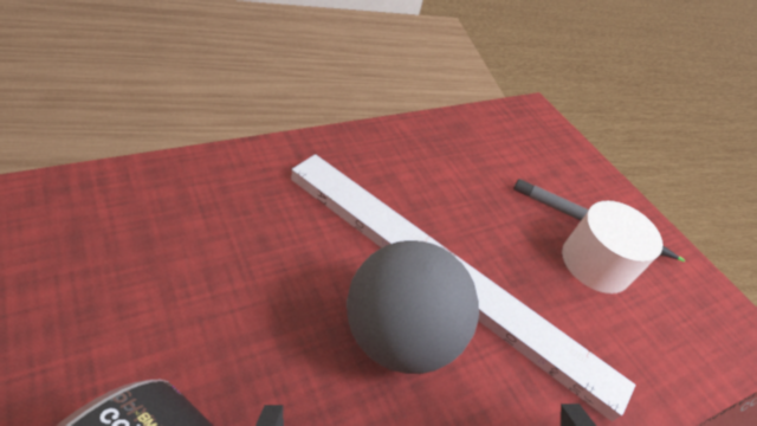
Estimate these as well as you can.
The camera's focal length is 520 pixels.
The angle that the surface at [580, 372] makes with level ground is 0°.
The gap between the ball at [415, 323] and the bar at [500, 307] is 0.6 inches.
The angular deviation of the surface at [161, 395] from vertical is 41°.
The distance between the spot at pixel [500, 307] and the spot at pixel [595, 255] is 2.9 inches.
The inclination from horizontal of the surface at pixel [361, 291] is 63°.
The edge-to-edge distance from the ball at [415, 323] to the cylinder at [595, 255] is 4.0 inches.
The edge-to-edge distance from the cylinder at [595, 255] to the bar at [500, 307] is 2.1 inches.
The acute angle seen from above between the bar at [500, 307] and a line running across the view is 38°.
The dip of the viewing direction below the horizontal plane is 47°.
